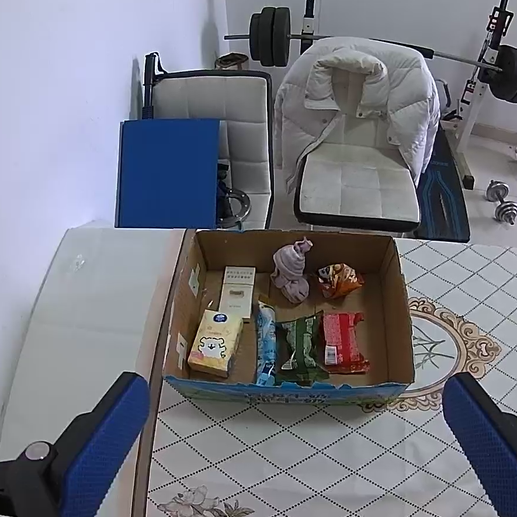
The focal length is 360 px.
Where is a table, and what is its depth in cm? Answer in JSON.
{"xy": [495, 339], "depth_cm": 58.3}
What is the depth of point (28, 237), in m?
0.580
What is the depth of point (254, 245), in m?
0.595
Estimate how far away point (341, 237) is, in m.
0.574
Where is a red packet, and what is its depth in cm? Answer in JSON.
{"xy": [343, 342], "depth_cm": 54.1}
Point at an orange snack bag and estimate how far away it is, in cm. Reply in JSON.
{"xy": [339, 279], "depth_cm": 60.0}
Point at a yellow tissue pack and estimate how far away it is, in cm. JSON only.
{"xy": [215, 344], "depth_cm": 52.1}
